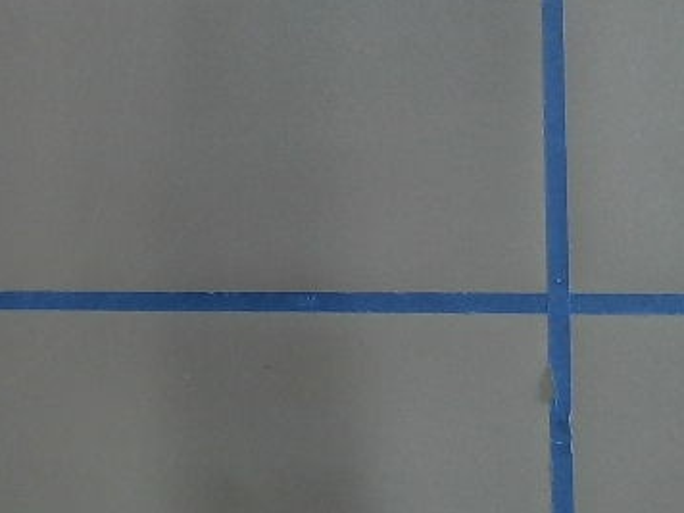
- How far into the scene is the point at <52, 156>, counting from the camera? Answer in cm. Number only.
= 45.6
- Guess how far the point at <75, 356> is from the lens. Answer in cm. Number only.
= 44.9
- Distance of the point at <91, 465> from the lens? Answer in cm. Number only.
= 44.5
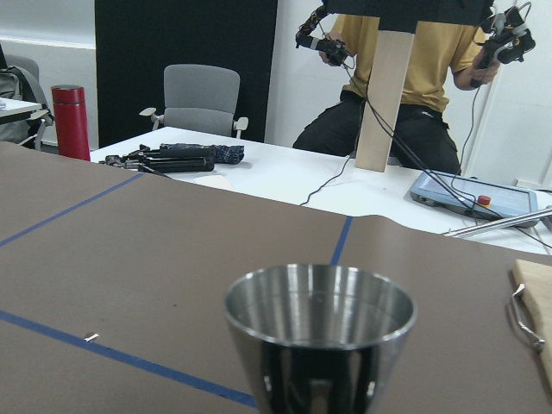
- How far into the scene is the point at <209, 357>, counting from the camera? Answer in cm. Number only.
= 36.9
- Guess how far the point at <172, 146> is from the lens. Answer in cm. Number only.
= 111.3
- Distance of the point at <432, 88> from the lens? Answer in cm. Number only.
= 153.5
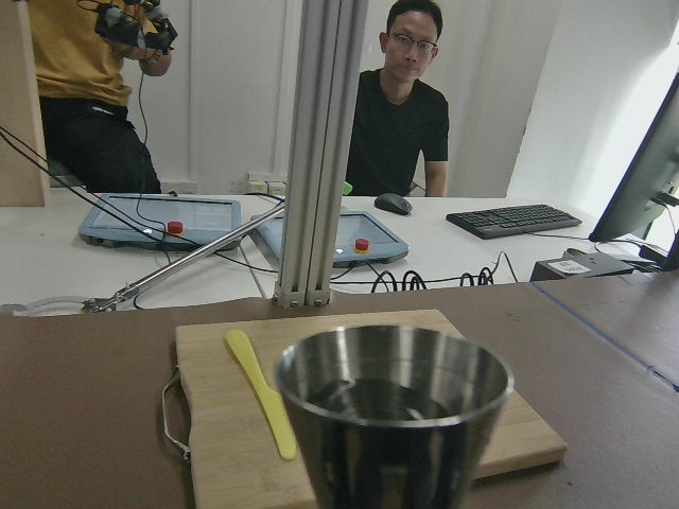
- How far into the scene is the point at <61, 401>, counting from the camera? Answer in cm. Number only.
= 43.3
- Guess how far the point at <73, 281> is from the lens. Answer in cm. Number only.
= 79.8
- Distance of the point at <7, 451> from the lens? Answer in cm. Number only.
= 37.9
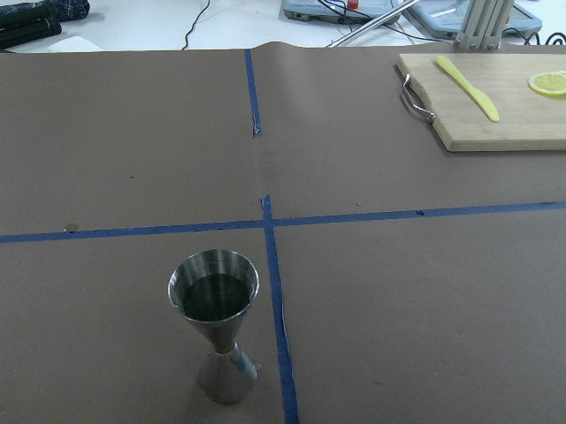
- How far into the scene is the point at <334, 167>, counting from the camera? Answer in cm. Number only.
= 47.7
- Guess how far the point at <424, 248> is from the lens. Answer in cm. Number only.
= 39.5
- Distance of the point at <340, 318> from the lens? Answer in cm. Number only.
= 33.9
